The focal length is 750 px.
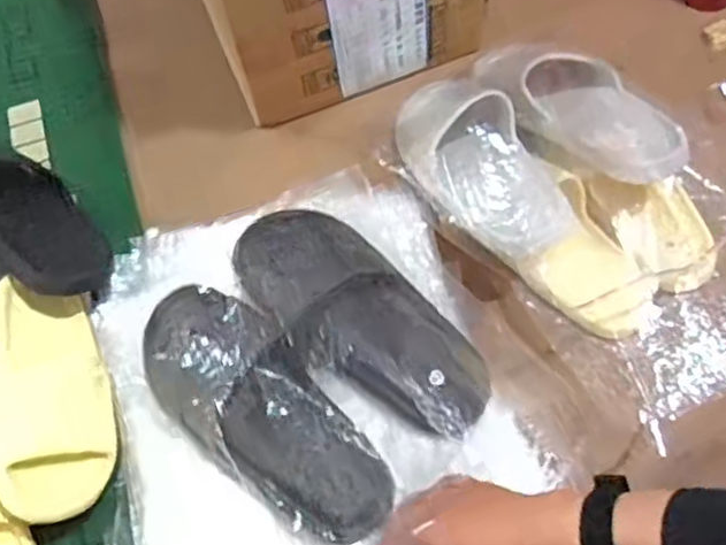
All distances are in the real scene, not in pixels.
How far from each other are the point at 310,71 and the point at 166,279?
0.877 ft

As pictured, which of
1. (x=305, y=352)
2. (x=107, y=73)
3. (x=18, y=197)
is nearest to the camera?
(x=305, y=352)

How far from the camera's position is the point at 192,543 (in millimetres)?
641

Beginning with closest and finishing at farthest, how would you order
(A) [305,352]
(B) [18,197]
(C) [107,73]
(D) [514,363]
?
(A) [305,352] → (D) [514,363] → (B) [18,197] → (C) [107,73]

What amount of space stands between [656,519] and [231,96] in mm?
634

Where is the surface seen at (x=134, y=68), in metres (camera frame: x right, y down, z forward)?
(-0.273, -0.244, 0.899)

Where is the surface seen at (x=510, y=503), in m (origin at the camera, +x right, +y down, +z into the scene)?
(0.107, 0.167, 0.542)

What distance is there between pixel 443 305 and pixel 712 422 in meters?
0.27

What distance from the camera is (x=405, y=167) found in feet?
2.55

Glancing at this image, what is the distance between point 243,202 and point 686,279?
448 millimetres

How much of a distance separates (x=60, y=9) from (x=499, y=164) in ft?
2.00

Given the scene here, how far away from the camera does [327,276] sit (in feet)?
2.15

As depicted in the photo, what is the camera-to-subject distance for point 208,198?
80.9cm

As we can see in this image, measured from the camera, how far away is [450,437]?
63.7cm

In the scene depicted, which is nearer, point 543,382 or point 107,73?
point 543,382

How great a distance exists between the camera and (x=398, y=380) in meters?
0.64

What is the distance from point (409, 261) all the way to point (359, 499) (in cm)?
22.7

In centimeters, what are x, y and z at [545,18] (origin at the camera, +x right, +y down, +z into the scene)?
(24.5, -34.0, 98.8)

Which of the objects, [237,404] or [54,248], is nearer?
[237,404]

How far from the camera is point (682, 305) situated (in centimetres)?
70.1

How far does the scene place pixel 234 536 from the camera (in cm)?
64.1

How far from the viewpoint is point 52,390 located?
2.262ft
